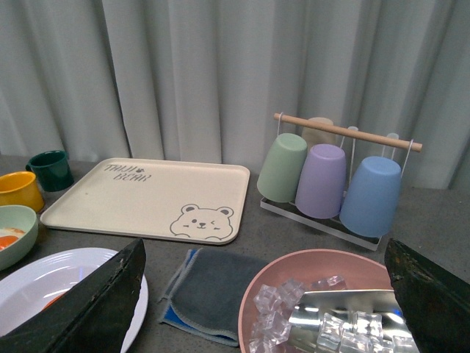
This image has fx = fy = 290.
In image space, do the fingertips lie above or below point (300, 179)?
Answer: below
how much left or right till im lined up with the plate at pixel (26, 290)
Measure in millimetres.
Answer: 290 mm to the left
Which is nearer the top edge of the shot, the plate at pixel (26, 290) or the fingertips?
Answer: the fingertips
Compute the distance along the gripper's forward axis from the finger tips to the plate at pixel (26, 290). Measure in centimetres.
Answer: 18.7 cm
